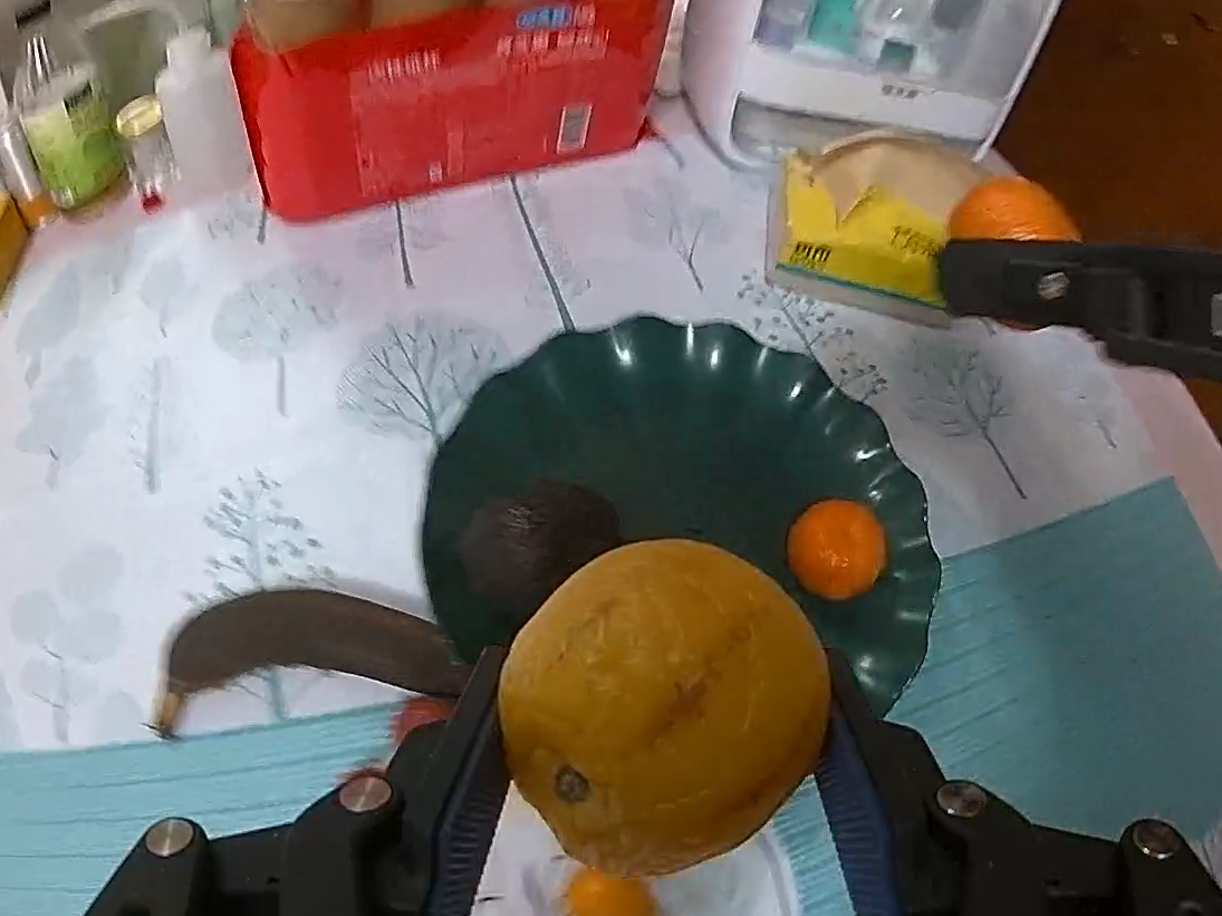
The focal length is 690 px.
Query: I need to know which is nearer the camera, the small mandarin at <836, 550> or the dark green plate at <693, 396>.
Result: I'd say the small mandarin.
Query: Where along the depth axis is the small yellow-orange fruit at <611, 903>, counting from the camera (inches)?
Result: Its depth is about 8.6 in.
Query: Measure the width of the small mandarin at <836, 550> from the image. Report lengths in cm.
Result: Just about 4.6 cm.
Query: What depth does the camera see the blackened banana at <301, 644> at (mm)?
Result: Maybe 247 mm.
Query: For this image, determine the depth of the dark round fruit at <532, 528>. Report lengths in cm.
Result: That's 25.4 cm.
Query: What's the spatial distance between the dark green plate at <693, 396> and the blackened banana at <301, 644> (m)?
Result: About 0.228 m, straight-line.
